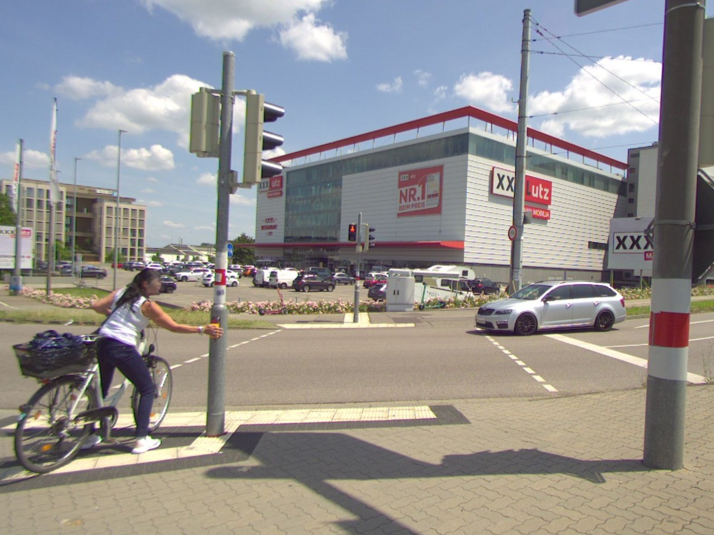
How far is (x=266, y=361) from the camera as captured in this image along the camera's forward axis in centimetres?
946

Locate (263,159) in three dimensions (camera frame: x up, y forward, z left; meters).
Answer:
(0.98, 5.01, 0.87)

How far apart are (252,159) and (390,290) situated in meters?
16.7

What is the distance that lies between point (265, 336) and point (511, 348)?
6457 millimetres

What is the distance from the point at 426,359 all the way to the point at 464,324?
24.1 ft

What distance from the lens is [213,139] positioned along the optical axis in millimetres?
5127

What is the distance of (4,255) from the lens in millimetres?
57479

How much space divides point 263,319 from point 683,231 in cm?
3533

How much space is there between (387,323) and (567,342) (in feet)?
20.9

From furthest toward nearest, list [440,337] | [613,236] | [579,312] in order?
1. [613,236]
2. [579,312]
3. [440,337]

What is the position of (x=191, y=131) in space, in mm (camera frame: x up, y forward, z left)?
(1230, 5091, 1543)

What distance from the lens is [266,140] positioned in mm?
5017

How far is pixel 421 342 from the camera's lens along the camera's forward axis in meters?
12.0

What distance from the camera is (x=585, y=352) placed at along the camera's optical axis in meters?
10.0

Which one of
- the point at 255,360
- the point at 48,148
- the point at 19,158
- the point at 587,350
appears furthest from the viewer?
the point at 19,158

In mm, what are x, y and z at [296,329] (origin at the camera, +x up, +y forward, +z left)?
(-1784, 15857, 1776)

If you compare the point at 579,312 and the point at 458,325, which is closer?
the point at 579,312

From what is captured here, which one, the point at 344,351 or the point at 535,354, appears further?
the point at 344,351

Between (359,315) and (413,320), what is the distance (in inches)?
92.5

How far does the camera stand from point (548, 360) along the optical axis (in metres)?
8.90

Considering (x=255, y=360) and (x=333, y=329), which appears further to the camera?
(x=333, y=329)

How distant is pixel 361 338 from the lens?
12927 millimetres

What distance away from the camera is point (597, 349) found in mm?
10245
